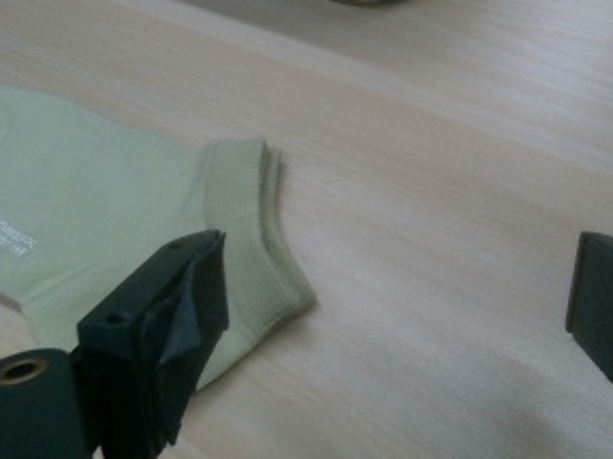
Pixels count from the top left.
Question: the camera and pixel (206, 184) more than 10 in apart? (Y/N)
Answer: N.

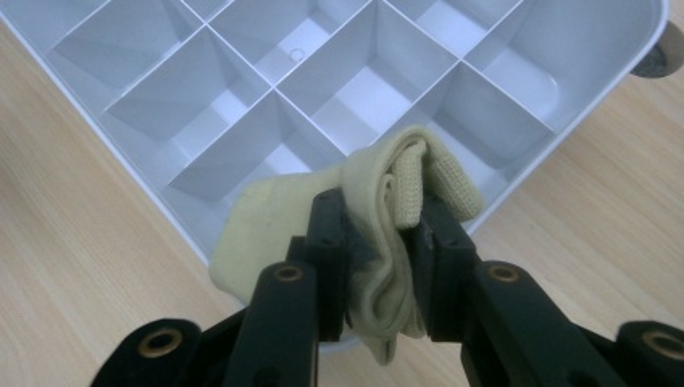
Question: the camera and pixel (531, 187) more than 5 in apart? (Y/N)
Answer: Y.

